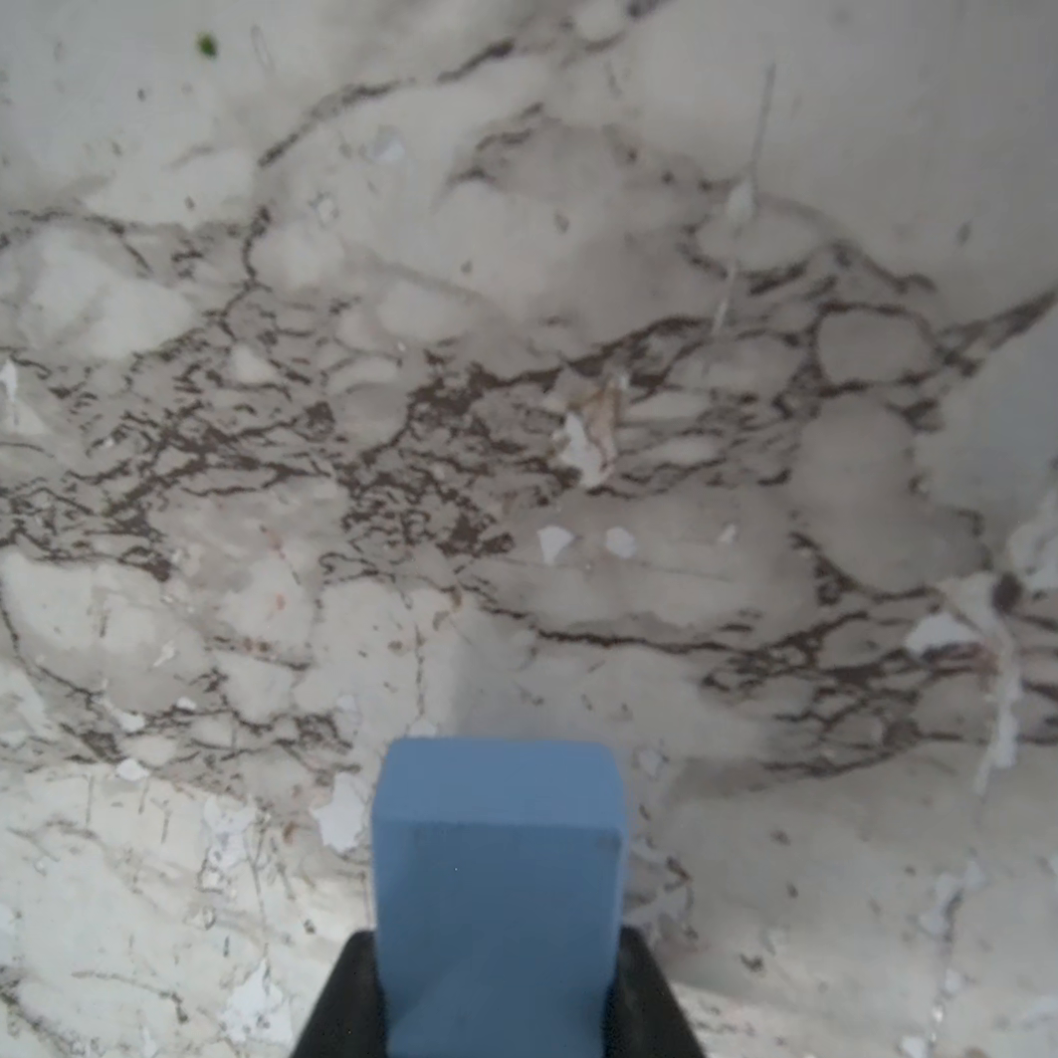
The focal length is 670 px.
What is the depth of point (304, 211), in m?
0.090
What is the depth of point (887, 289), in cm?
7.7
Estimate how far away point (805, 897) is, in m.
0.092
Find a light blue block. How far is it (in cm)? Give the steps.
Location: (502, 835)
Endpoints: (378, 959), (613, 966)
Size in pixels = sqrt((613 - 378)^2 + (966 - 959)^2) = 235 px
True size ≈ 2.8 cm
Distance from the camera = focal length * true size / size in pixels = 670 * 2.8 / 235 = 8.0 cm
